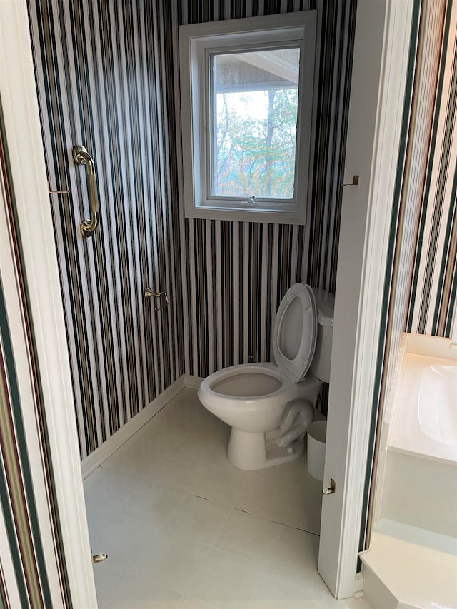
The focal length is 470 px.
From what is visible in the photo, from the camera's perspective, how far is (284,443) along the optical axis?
2428mm

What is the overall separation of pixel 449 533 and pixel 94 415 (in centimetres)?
159

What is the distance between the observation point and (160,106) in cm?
253

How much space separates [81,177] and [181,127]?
3.00ft

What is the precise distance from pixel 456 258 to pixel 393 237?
112 centimetres

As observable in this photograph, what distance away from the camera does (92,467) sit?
92.0 inches

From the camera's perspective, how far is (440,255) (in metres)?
2.29

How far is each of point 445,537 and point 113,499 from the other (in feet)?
4.56

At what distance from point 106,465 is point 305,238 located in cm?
157

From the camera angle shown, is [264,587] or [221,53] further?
[221,53]

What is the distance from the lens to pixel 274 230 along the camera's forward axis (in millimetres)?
2623

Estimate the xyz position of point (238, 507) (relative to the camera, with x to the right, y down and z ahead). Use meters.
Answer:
(0.05, 0.90, 2.11)

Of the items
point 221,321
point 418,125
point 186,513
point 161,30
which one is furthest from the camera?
point 221,321

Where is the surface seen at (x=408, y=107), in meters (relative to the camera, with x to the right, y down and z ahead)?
(0.48, -0.52, 1.25)

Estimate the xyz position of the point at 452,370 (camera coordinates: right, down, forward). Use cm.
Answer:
(110, 33, 232)

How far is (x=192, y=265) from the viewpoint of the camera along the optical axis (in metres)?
2.89

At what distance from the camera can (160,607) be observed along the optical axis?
1635 millimetres

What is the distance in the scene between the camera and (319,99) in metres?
2.32

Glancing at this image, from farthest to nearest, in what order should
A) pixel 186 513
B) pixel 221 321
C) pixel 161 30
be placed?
pixel 221 321 → pixel 161 30 → pixel 186 513

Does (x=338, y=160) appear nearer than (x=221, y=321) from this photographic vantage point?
Yes

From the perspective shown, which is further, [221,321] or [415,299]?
[221,321]

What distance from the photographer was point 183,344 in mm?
3074

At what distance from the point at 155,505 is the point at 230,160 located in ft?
6.12
